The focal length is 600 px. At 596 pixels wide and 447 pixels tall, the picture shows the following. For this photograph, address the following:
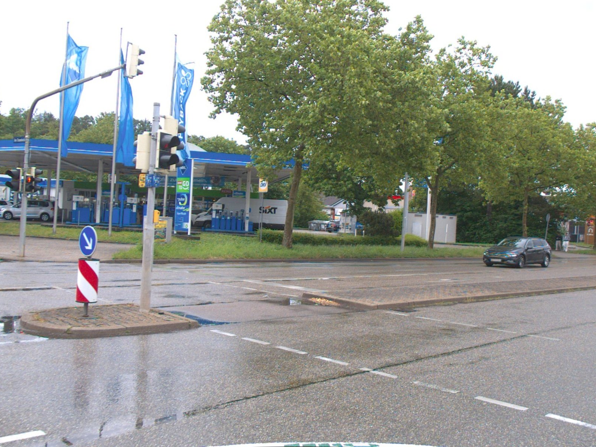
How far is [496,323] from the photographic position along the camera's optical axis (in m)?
10.3

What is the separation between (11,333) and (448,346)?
568cm

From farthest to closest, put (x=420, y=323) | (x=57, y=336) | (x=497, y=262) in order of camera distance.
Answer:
(x=497, y=262)
(x=420, y=323)
(x=57, y=336)

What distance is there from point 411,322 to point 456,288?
5458mm

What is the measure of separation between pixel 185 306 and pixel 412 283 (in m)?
8.49

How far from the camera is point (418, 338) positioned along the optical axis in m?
8.58

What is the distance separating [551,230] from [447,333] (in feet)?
184

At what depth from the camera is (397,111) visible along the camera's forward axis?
23416 millimetres

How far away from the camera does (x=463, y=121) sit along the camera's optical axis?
32.4m

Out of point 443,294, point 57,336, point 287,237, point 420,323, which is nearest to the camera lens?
point 57,336

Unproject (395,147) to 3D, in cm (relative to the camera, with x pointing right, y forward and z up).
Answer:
(423, 2622, 315)

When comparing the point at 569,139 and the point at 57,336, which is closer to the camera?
the point at 57,336

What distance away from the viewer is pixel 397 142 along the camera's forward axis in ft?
93.9

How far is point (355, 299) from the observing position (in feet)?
40.2

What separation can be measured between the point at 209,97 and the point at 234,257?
22.0ft

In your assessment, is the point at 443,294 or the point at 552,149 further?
the point at 552,149

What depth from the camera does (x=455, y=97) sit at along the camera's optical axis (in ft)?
106

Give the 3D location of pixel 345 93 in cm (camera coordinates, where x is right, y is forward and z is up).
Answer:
(186, 2362, 486)

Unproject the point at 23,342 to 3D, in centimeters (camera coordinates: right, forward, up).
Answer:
(-334, 736, -138)

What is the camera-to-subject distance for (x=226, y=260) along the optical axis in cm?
2382

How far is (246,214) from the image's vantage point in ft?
150

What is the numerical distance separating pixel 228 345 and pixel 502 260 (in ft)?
80.2

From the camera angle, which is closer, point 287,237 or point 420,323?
point 420,323
